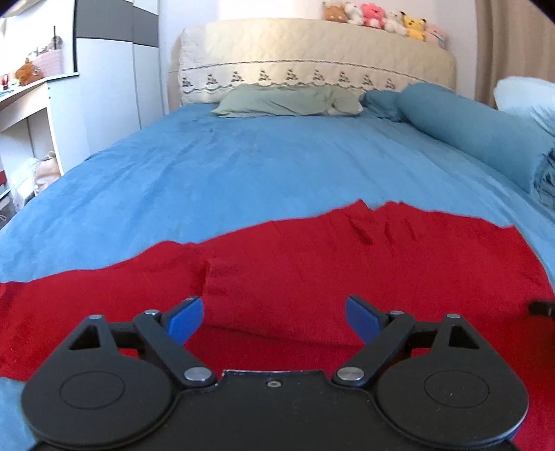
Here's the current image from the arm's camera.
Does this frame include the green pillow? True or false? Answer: true
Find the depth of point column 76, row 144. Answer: around 0.643 meters
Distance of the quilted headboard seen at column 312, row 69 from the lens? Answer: around 1.249 meters
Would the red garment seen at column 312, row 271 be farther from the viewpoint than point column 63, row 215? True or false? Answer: false
